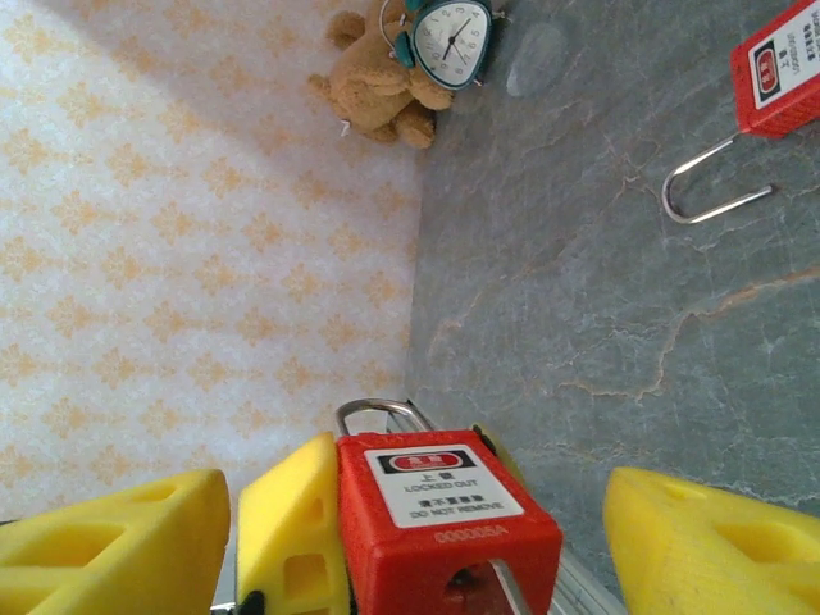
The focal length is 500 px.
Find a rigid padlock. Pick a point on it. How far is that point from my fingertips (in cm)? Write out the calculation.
Where the fingertips would meet: at (417, 491), depth: about 9.3 cm
Rigid padlock: at (440, 524), depth: about 9.3 cm
Forward = object depth - fingertip depth = 9.3 - 9.3 = 0.0 cm
Right of the fingertips: about 0.4 cm
Down from the fingertips: about 0.6 cm
Straight-line distance = sqrt(forward^2 + right^2 + down^2) = sqrt(0.0^2 + 0.4^2 + 0.6^2) = 0.7 cm
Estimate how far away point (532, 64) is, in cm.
42.2
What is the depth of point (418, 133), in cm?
67.2
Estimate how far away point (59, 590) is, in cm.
5.6
